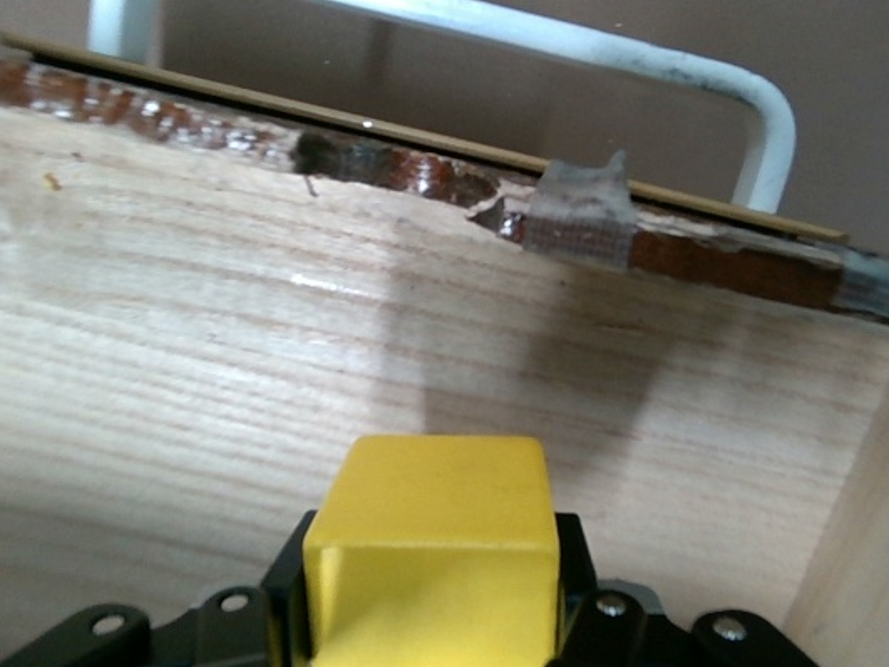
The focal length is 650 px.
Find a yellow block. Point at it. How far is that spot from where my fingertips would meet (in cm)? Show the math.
Where the fingertips would meet: at (445, 548), depth ≈ 16.4 cm
Yellow block: at (434, 537), depth ≈ 12.2 cm
Ahead = object depth - fingertip depth = 12.2 - 16.4 = -4.2 cm
Right of the fingertips ≈ 0.1 cm
Down from the fingertips ≈ -1.7 cm
Total distance = √(ahead² + right² + down²) = √((-4.2)² + 0.1² + (-1.7)²) = 4.5 cm
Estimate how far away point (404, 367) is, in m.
0.21
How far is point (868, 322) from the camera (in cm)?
12.5
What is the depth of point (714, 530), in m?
0.22
